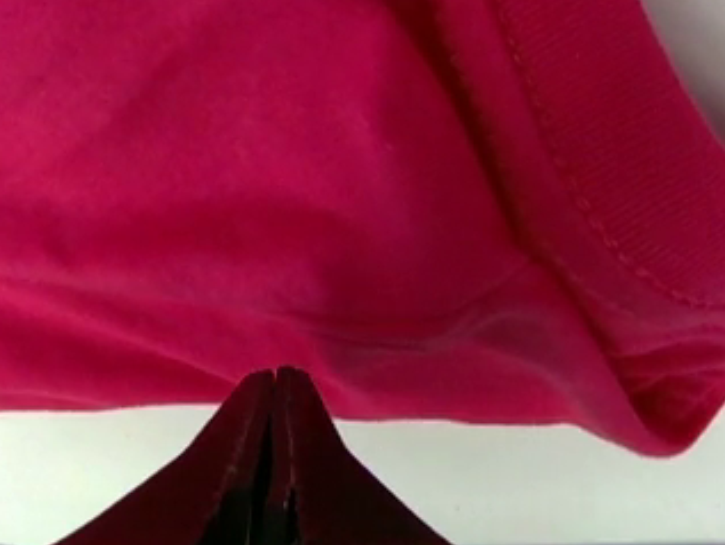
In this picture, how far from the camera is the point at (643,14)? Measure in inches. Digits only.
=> 4.5
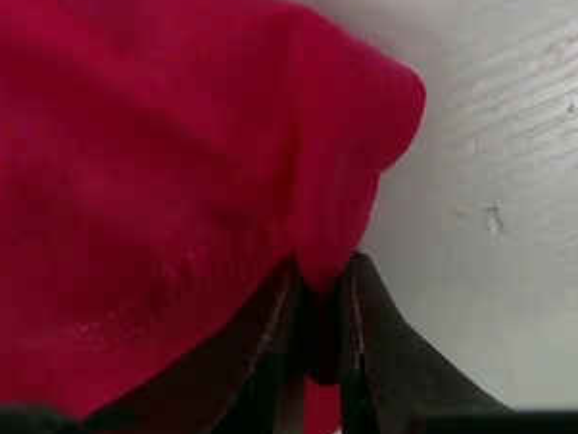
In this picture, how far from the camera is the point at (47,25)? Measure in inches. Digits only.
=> 5.0
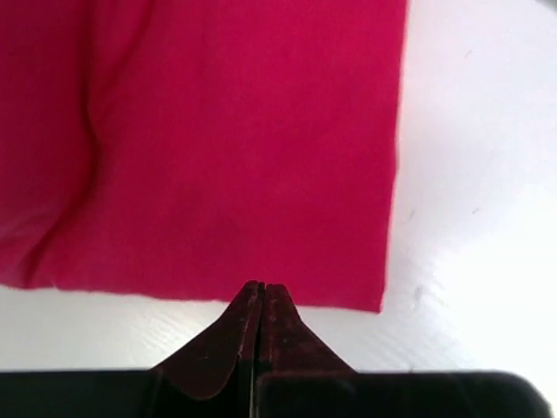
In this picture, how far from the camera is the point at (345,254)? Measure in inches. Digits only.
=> 7.5
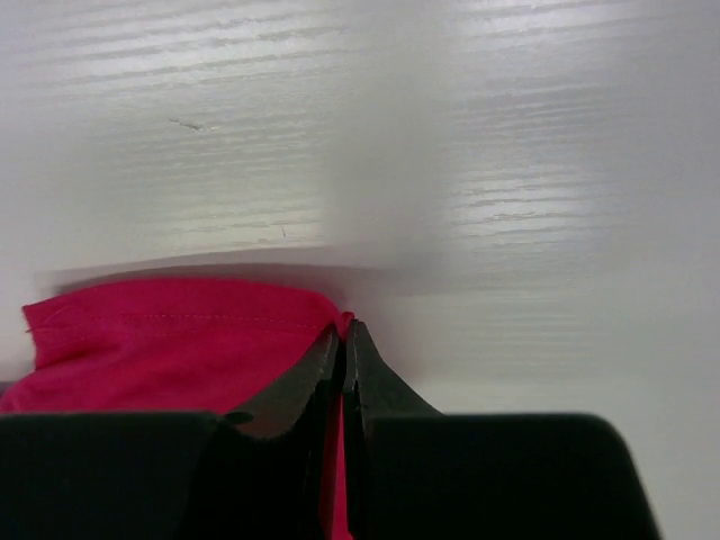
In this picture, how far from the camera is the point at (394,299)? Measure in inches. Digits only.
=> 6.3
